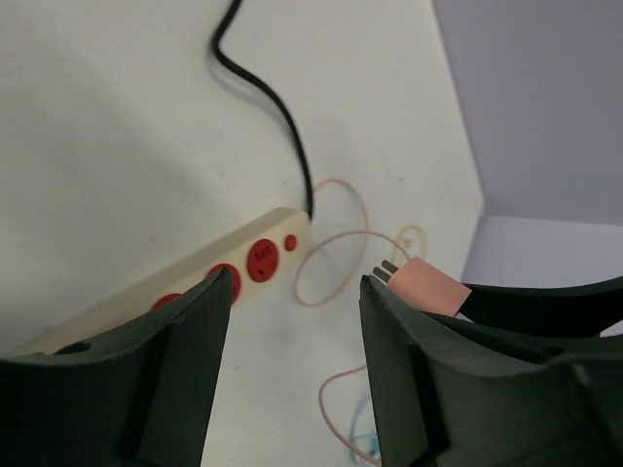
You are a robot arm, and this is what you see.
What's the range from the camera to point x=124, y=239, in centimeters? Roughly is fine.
Estimated at 26 cm.
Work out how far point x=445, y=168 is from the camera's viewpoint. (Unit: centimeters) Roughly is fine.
The depth is 70 cm.
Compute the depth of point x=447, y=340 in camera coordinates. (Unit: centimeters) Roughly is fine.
Depth: 8 cm.
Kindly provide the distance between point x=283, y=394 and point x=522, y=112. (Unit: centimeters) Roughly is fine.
The distance is about 63 cm.
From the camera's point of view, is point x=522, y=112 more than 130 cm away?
No.
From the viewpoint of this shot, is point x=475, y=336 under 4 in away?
No.
